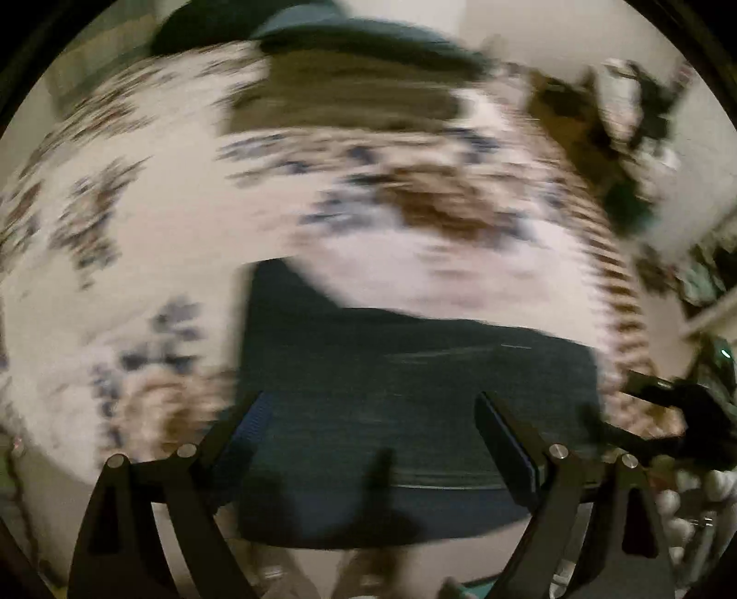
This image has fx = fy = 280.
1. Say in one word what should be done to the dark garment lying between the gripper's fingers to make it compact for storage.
Fold
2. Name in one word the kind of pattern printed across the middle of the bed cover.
Floral
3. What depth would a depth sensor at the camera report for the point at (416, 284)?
The point at (416, 284) sits 27.0 cm from the camera.
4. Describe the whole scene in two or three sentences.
A dark folded garment lies near the edge of a bed with a pale, patterned cover, between the two black fingers of a gripper. More folded fabric in brown and dark tones is stacked farther back on the bed. The floor to the right is cluttered with assorted items, and the image is somewhat blurry.
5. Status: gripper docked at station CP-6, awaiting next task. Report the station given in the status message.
Station CP-6
